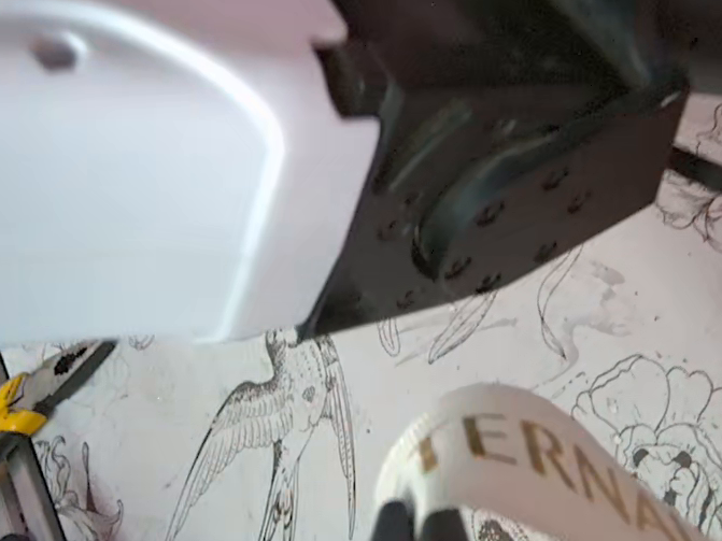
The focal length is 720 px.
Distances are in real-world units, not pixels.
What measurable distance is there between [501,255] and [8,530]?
410 millimetres

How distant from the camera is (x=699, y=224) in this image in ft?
1.213

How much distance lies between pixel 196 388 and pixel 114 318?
339 millimetres

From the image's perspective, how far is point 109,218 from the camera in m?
0.103

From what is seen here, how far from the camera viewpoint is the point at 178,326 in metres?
0.124

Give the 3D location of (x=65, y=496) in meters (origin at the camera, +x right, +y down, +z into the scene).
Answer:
(-0.165, 0.113, 0.455)

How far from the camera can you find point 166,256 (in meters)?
0.111

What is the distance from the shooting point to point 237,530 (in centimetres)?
40.9

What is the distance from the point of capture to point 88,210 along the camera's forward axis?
100mm

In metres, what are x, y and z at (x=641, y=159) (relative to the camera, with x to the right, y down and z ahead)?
(0.055, -0.021, 0.137)

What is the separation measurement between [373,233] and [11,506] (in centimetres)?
41.1

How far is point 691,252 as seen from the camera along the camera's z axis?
0.368m

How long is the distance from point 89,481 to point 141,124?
0.398 m

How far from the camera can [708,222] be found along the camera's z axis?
0.369 metres

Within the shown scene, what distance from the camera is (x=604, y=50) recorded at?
131 millimetres

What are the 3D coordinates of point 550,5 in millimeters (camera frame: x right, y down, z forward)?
(38, -50, 137)
